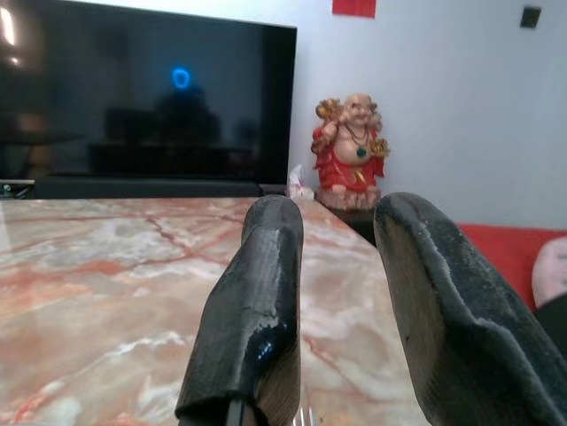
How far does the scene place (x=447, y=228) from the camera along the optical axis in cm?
7.4

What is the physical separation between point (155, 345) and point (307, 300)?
0.177 meters

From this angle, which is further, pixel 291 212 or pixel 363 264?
pixel 363 264

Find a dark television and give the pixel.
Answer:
[143, 98]

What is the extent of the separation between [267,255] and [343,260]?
48.8cm

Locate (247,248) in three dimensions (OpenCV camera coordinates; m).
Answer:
(-0.007, 0.008, 0.074)

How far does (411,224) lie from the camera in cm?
7.7

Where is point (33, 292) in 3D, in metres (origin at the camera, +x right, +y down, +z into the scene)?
(-0.290, 0.099, 0.408)

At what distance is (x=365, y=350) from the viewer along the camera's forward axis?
0.338m

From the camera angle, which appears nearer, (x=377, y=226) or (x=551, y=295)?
(x=377, y=226)

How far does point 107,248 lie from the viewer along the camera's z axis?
0.541 meters

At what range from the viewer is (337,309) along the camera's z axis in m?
0.406

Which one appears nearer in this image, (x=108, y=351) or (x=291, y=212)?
(x=291, y=212)

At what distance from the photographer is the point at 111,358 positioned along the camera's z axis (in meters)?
0.309

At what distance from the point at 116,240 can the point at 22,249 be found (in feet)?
0.419

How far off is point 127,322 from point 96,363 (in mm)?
61

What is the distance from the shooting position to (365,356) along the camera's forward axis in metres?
0.329

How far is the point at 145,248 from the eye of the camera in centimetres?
54.7
